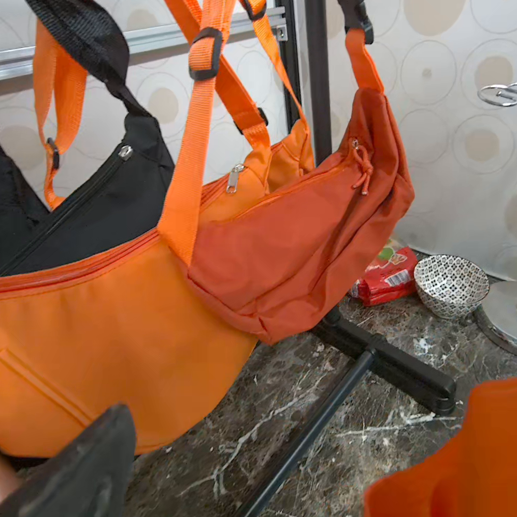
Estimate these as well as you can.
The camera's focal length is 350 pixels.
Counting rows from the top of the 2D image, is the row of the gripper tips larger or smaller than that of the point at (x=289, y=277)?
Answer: larger
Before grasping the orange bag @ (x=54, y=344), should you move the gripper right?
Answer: no
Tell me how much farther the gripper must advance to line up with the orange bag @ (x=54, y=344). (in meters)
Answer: 0.093 meters
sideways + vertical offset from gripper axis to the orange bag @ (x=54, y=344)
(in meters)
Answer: left by 0.148 meters, down by 0.064 meters
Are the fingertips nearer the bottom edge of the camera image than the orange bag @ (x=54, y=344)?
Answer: yes
